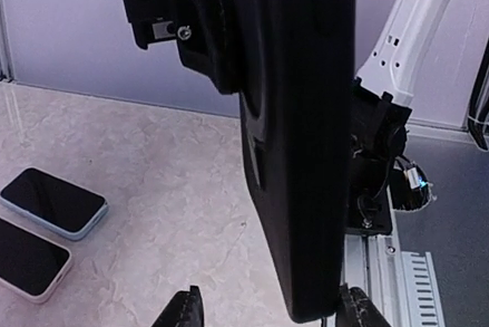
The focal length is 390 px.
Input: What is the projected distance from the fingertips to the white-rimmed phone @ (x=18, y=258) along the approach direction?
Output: About 18.7 centimeters.
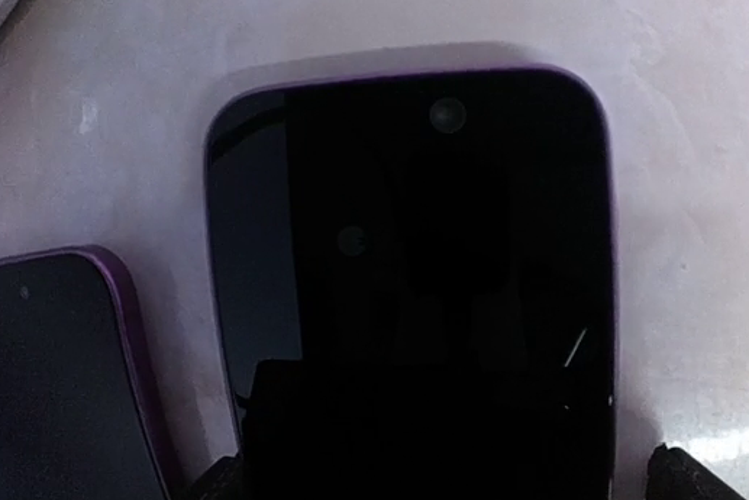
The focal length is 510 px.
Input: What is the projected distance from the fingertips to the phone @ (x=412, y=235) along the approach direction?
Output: About 1.7 centimeters.
